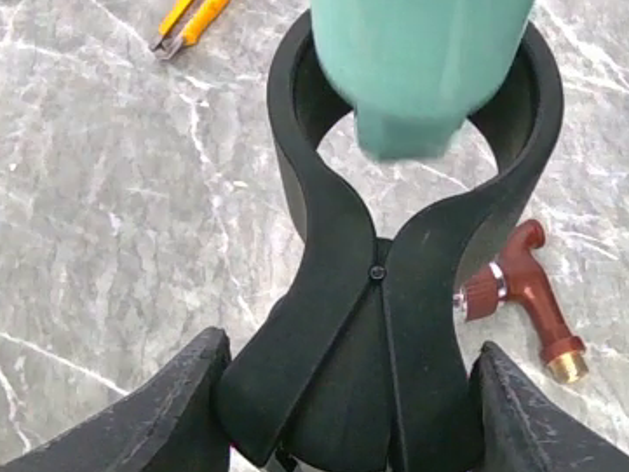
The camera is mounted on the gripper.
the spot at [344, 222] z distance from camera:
12.9 cm.
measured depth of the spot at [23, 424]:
44.5 cm.
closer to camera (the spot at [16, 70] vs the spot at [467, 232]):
The spot at [467, 232].
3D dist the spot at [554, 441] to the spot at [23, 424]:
40.9 cm.
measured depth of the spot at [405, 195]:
50.9 cm.
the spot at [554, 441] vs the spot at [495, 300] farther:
The spot at [495, 300].
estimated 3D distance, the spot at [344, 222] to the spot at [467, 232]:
2.1 cm.
